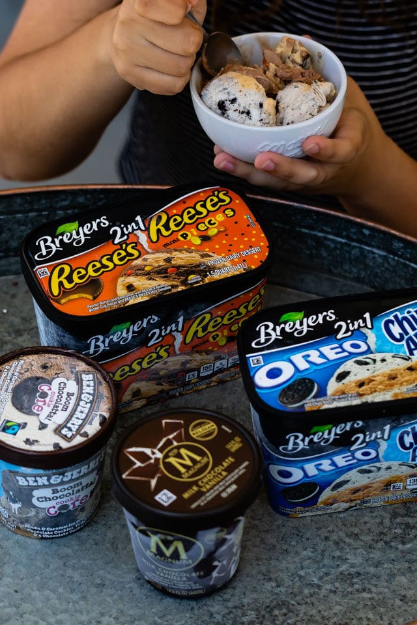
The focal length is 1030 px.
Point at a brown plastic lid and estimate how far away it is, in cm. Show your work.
Location: (186, 469)
Endpoints: (113, 471), (260, 468)
Span in the image = sqrt((260 - 113)^2 + (471 - 468)^2) = 147 px
Physical span ≈ 9.7 cm
Distance from the camera = focal length * physical span / span in the image = 1030 * 9.7 / 147 = 68.0 cm
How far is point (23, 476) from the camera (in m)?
0.695
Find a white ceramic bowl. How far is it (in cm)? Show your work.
Location: (272, 135)
Endpoints: (206, 134), (345, 71)
Span in the image = sqrt((345 - 206)^2 + (134 - 71)^2) = 153 px
Physical span ≈ 12.1 cm
Distance from the camera = focal length * physical span / span in the image = 1030 * 12.1 / 153 = 81.5 cm
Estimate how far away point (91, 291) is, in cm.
77.8
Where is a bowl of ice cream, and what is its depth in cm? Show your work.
Location: (270, 96)
Endpoints: (199, 118), (345, 73)
Span in the image = sqrt((345 - 199)^2 + (118 - 73)^2) = 153 px
Physical span ≈ 12.2 cm
Distance from the camera = focal length * physical span / span in the image = 1030 * 12.2 / 153 = 82.1 cm
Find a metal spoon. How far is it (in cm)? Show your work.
Location: (217, 49)
Endpoints: (188, 11), (227, 63)
Span in the image = sqrt((227 - 188)^2 + (63 - 11)^2) = 65 px
Physical span ≈ 5.5 cm
Distance from the camera = focal length * physical span / span in the image = 1030 * 5.5 / 65 = 87.2 cm
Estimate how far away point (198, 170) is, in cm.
108.6
